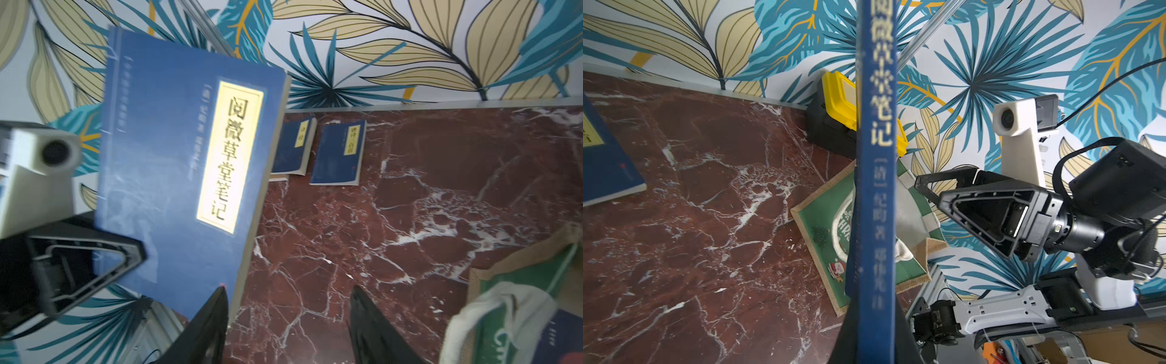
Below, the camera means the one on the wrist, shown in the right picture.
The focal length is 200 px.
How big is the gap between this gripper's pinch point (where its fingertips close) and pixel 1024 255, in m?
0.167

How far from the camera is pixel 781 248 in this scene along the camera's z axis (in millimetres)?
436

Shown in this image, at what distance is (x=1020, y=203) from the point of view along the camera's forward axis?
7.05 inches

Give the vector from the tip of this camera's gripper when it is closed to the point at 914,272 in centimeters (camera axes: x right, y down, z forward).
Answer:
(7.3, 10.4, 27.4)

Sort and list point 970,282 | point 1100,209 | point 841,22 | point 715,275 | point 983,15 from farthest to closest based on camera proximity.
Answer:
point 970,282 > point 983,15 > point 841,22 > point 715,275 > point 1100,209

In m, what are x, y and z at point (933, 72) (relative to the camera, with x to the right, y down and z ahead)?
(0.226, -0.390, 0.781)

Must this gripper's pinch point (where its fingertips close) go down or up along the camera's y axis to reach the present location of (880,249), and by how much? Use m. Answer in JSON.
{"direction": "up", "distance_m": 0.033}

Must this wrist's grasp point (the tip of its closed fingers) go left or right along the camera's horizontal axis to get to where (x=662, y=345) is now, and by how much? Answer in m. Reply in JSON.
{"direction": "left", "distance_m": 0.278}

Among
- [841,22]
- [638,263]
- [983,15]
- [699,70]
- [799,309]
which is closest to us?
[638,263]

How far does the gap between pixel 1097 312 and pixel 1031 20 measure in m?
0.719

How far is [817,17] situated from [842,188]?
1.404 feet

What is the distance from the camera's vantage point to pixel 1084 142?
1.905 ft

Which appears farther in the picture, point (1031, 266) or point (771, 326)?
point (1031, 266)

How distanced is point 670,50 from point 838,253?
20.17 inches

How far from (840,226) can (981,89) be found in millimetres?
642

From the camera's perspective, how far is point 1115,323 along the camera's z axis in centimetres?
35.9

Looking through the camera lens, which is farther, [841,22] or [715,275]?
[841,22]

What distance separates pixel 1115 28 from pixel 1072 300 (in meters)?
0.642

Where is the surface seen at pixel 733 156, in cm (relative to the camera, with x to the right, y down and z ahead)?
(-31.4, -5.2, 45.6)

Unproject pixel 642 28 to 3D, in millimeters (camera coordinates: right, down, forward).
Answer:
(-414, -257, 365)

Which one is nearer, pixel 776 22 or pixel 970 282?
pixel 776 22

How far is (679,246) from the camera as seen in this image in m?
0.323

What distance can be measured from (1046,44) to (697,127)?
0.935 m

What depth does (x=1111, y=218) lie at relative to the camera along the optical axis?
19.9 centimetres

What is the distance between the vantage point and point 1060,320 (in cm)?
40.5

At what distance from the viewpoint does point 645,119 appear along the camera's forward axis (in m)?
0.370

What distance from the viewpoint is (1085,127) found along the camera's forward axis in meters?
0.574
